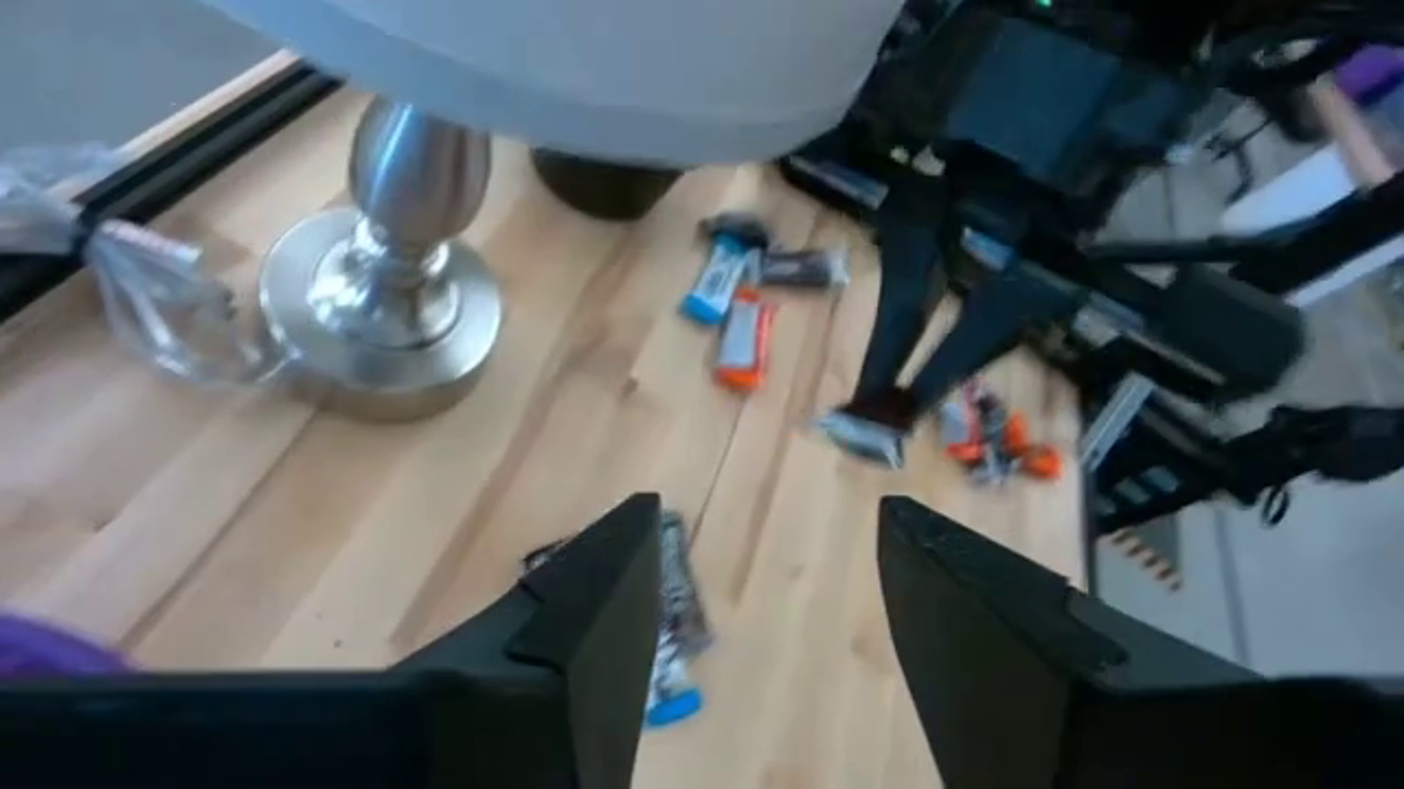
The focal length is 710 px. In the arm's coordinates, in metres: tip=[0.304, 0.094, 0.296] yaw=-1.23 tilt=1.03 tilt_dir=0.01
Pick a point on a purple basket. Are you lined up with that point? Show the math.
Purple basket: pixel (40, 649)
Spot straight below the gripper: (433, 761)
Offset right in the image ≈ -0.130 m
Offset up in the image ≈ 0.009 m
Image right, in the arm's axes = (cos(yaw), sin(yaw)) = (cos(-1.23), sin(-1.23)) = (0.334, -0.942)
Image up, in the arm's axes = (-sin(yaw), cos(yaw)) = (0.942, 0.334)
Move = offset right × image right + offset up × image up = -0.130 × (0.334, -0.942) + 0.009 × (0.942, 0.334) = (-0.035, 0.125) m
New position = tip + move = (0.304, 0.094) + (-0.035, 0.125) = (0.269, 0.219) m
Length of the move = √((-0.035)² + 0.125²) = 0.130 m
Lined up (within 0.02 m)? 0.130 ≥ 0.02, so no
